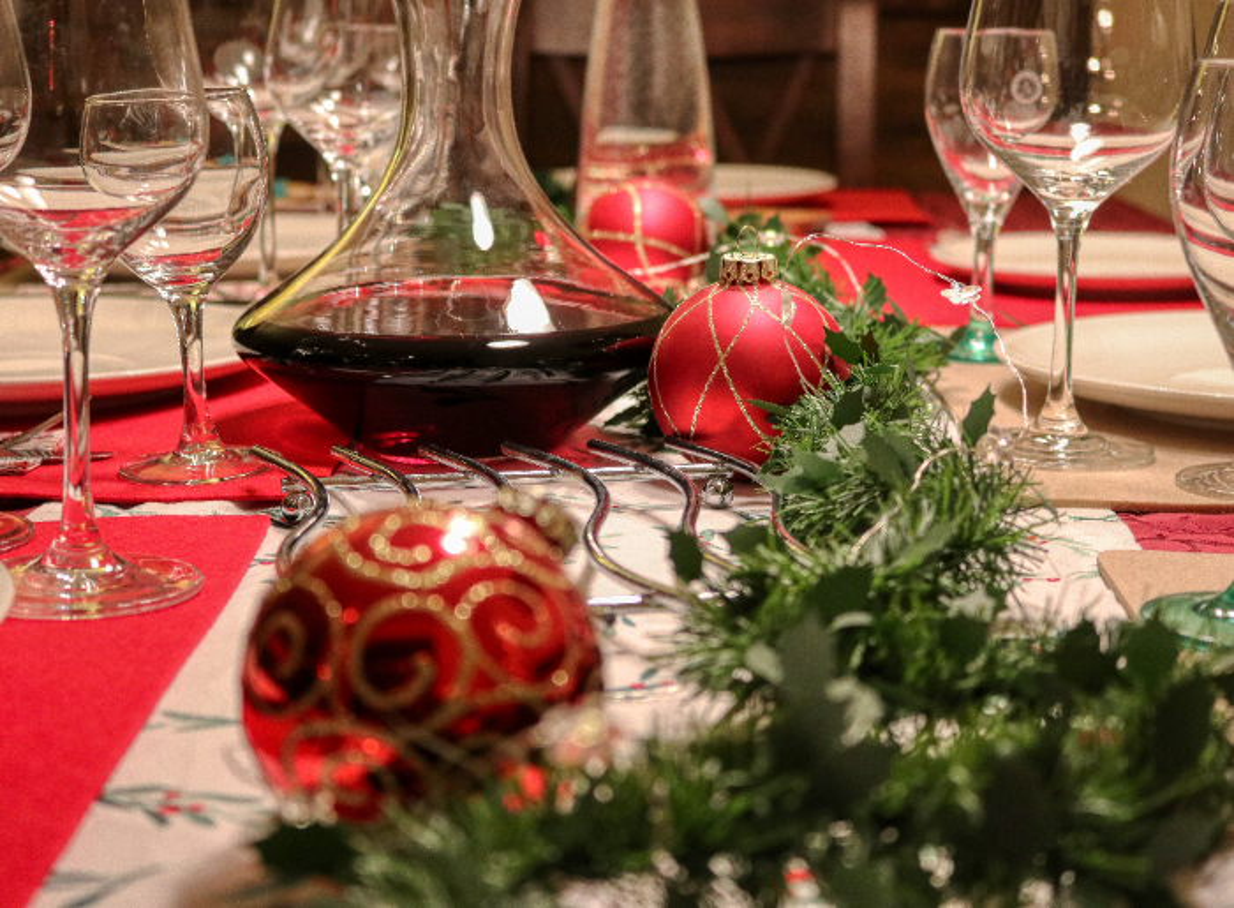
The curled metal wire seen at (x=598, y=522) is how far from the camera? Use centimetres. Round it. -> I'd estimate 68 cm.
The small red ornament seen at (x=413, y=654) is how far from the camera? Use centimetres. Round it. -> I'd estimate 52 cm.
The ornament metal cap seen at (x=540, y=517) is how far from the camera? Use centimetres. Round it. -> I'd estimate 61 cm.
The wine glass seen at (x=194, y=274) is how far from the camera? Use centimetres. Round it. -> I'd estimate 85 cm.
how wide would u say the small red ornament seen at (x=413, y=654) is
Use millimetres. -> I'd estimate 70 mm.
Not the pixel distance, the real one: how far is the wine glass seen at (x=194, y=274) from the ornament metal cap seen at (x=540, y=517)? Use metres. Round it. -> approx 0.29 m
